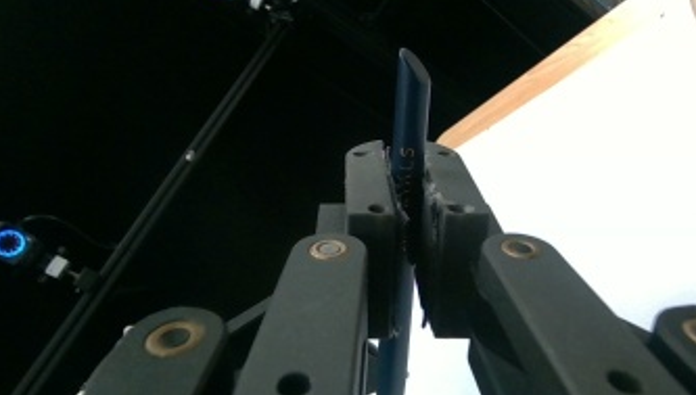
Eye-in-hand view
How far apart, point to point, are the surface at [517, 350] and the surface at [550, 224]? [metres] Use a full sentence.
Going straight from the surface at [517, 350] to the surface at [550, 224] covers 0.273 m.

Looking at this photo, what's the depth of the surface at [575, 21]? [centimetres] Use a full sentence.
From the viewpoint of this photo, the surface at [575, 21] is 136.6 cm away.

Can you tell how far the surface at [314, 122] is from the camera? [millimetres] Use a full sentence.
The camera sees the surface at [314, 122] at a depth of 1435 mm.

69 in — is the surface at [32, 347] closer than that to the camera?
yes

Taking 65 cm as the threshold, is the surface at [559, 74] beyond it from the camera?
no

